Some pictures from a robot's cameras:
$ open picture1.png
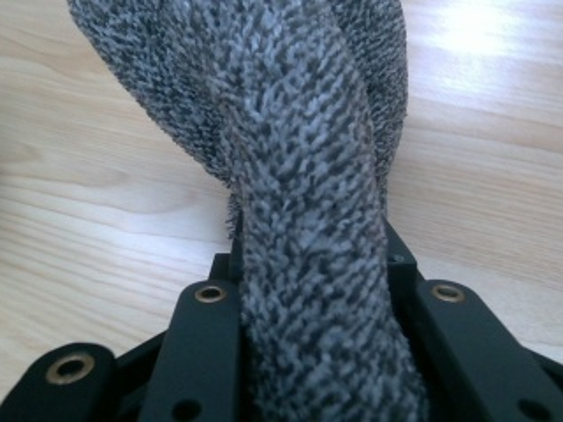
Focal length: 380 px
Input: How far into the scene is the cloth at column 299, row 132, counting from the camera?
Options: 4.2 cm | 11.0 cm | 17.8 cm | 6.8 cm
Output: 6.8 cm
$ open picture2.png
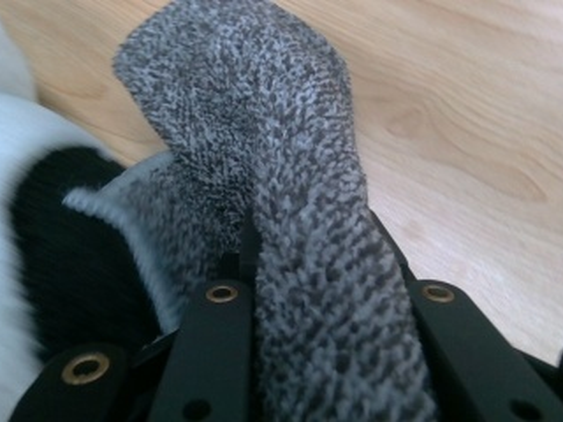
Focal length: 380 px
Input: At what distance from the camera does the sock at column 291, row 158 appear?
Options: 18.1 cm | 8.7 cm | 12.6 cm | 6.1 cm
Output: 8.7 cm
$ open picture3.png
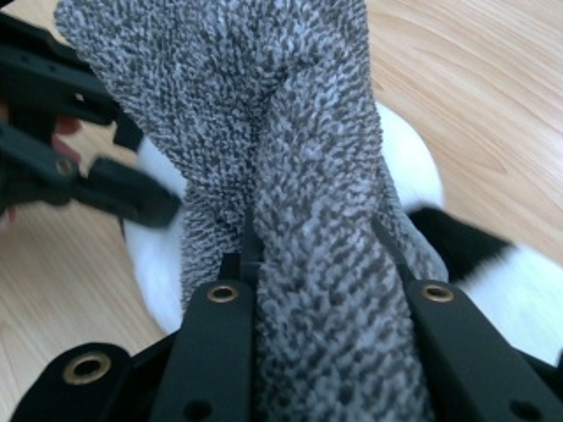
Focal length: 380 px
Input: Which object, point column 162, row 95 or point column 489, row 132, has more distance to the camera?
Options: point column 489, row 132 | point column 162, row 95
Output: point column 489, row 132
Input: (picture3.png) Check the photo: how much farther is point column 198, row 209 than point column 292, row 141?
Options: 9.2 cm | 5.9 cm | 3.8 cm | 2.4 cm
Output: 3.8 cm
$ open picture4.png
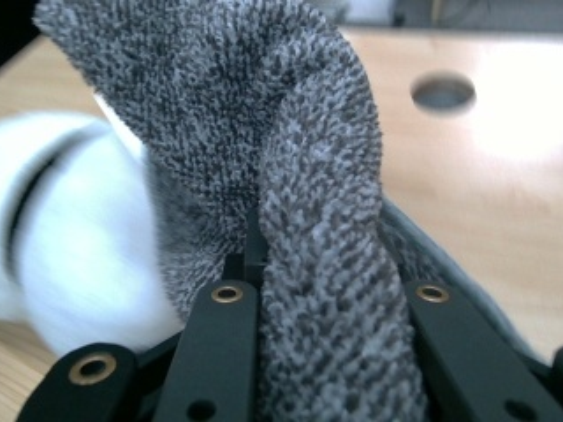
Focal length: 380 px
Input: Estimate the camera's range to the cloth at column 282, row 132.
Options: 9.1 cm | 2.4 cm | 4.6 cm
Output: 9.1 cm
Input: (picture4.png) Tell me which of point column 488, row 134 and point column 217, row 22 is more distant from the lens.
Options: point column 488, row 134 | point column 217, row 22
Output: point column 488, row 134
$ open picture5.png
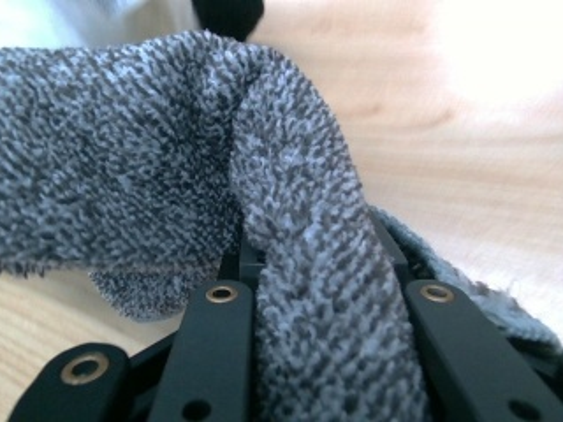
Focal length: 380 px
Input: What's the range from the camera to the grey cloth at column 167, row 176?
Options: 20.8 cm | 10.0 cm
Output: 10.0 cm
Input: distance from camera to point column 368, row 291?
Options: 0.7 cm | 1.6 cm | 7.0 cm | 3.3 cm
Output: 7.0 cm
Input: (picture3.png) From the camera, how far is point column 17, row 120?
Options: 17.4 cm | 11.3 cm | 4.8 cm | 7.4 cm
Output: 17.4 cm
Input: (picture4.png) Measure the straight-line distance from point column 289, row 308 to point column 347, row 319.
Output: 1.0 cm
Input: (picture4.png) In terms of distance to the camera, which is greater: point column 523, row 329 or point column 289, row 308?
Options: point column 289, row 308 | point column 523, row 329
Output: point column 523, row 329
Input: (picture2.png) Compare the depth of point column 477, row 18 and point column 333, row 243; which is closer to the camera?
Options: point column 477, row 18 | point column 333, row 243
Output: point column 333, row 243
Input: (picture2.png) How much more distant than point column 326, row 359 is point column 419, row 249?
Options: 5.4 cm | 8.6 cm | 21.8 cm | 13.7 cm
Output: 8.6 cm
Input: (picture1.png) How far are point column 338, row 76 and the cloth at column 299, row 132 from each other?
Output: 1.4 cm
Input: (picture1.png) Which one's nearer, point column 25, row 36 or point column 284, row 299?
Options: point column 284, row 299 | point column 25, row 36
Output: point column 284, row 299
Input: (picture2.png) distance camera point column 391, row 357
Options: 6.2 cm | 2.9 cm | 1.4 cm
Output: 6.2 cm
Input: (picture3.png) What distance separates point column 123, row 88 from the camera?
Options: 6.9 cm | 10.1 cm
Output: 10.1 cm
